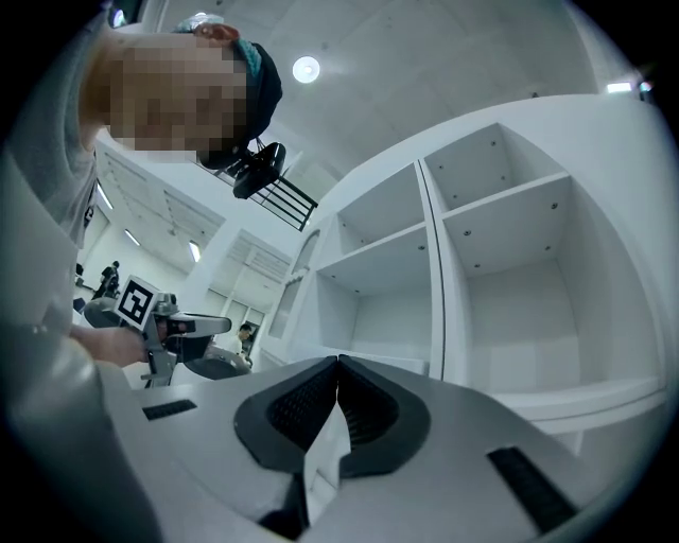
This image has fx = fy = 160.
Query: I want to know how far the spot at (433, 204) is from the camera. [meters]
Result: ~0.30 m
Query: What is the distance between the spot at (255, 252) and the spot at (230, 198), measured point to point in meters?
Result: ~0.87 m
Query: closer one? the spot at (230, 198) / the spot at (301, 141)
Result: the spot at (230, 198)
Query: Is the spot at (432, 169) nearer the camera than the spot at (255, 252) is?
Result: yes
Query: distance camera the spot at (460, 186)
[meters]
Result: ~0.43 m
Query: What's the camera's distance to the spot at (220, 222) in meters?
Result: ~1.69 m
